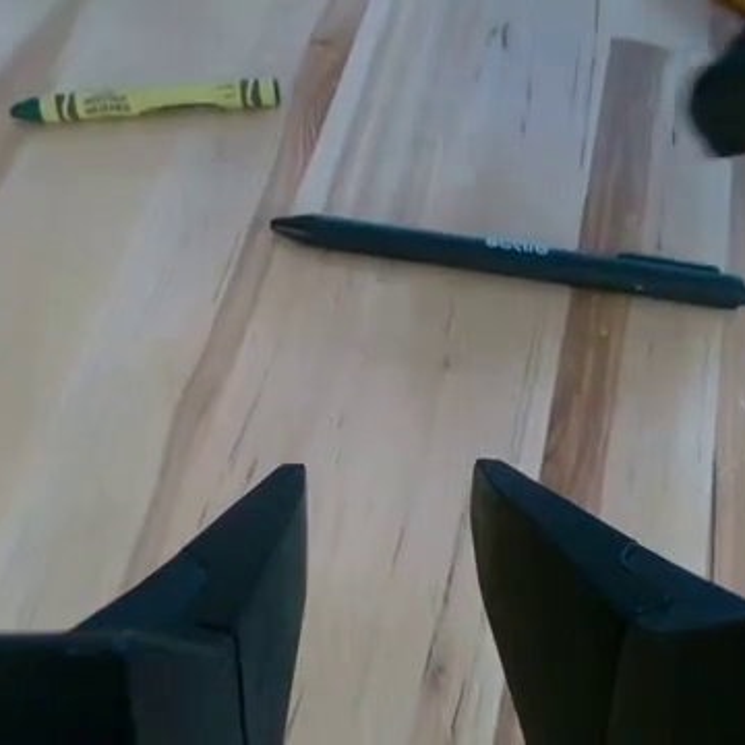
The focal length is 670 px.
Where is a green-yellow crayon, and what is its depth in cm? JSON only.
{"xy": [145, 98], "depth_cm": 22.1}
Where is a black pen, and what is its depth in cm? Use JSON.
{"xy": [518, 261], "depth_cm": 19.5}
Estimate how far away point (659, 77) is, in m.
0.231
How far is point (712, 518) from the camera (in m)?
0.171
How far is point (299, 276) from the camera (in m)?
0.201
